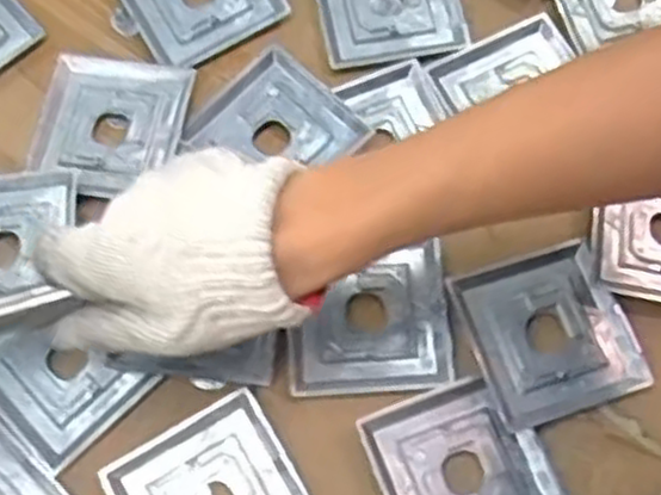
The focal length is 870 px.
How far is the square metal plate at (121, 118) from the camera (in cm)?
52.5
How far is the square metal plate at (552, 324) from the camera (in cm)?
48.1
